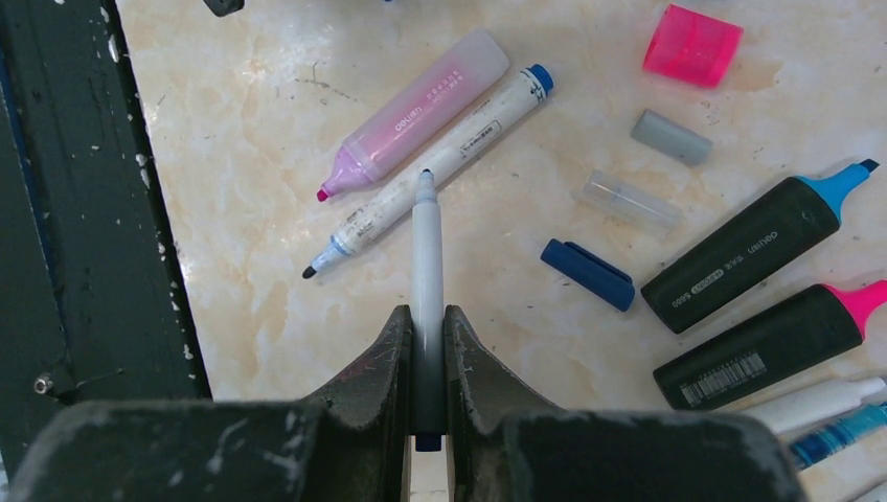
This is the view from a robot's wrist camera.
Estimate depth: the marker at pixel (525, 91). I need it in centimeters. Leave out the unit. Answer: 18.8
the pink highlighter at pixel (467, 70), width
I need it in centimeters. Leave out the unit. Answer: 2.3
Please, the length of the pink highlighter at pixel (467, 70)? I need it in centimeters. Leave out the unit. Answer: 10.2
